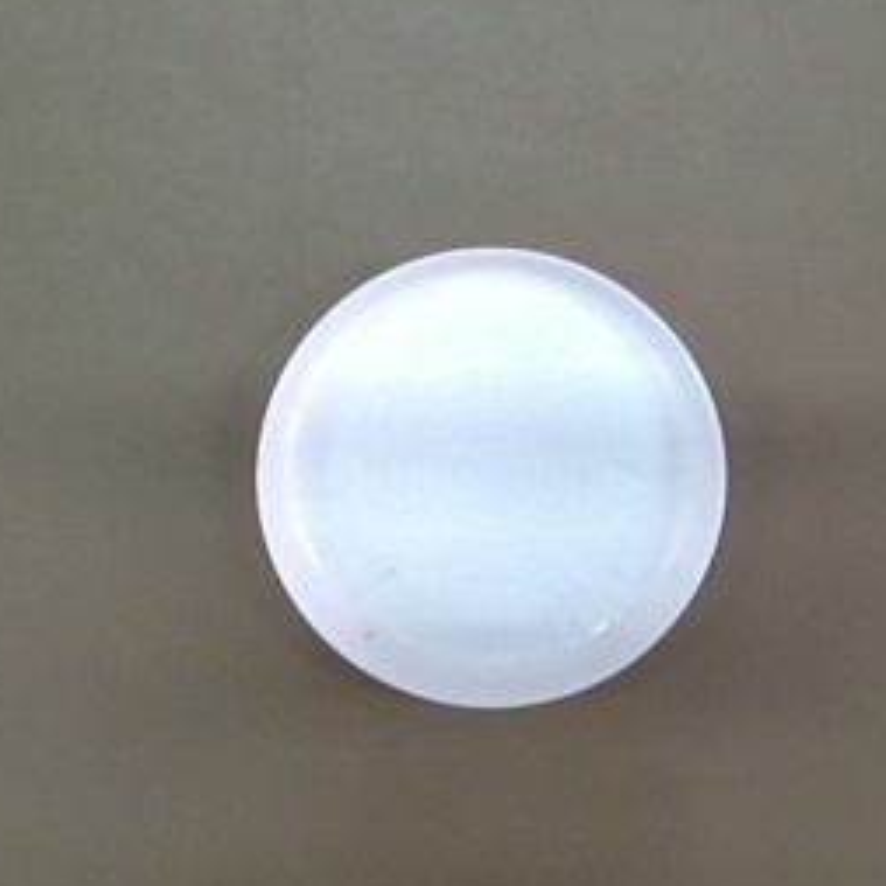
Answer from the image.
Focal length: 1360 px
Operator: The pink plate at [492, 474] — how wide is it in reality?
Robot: 18.5 cm
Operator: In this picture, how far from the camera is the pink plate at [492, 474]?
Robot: 54.7 cm
